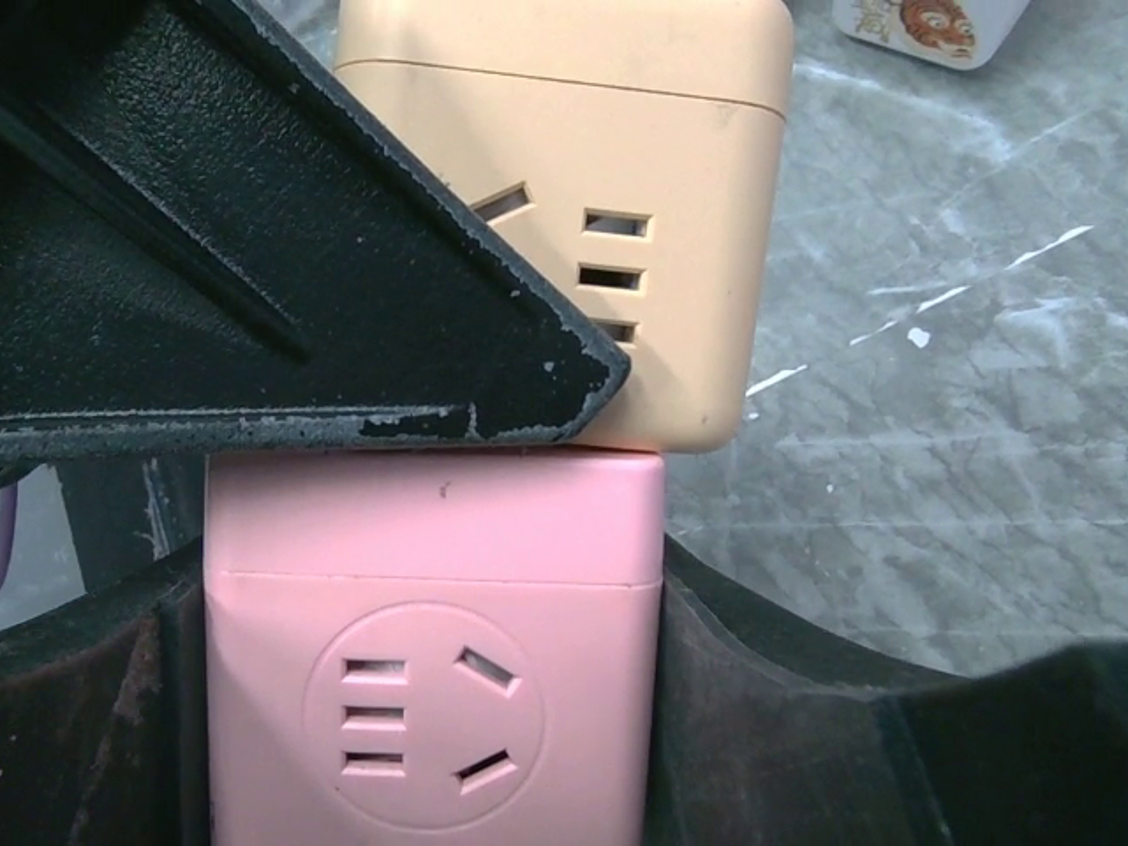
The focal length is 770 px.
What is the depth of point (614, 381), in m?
0.086
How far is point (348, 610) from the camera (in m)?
0.094
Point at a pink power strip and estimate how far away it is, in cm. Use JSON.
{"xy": [436, 580], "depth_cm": 9.4}
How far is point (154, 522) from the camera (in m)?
0.372
